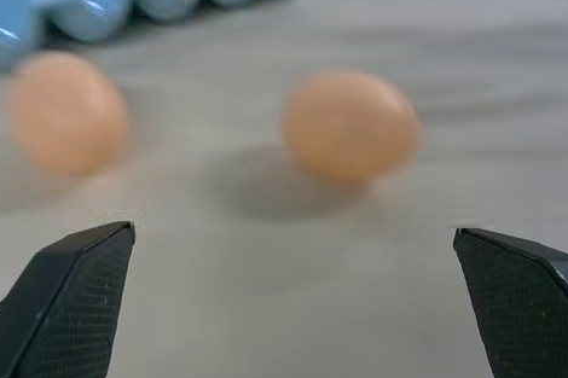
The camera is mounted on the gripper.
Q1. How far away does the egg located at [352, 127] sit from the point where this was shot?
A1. 0.164 meters

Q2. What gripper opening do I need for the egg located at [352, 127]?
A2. 0.050 meters

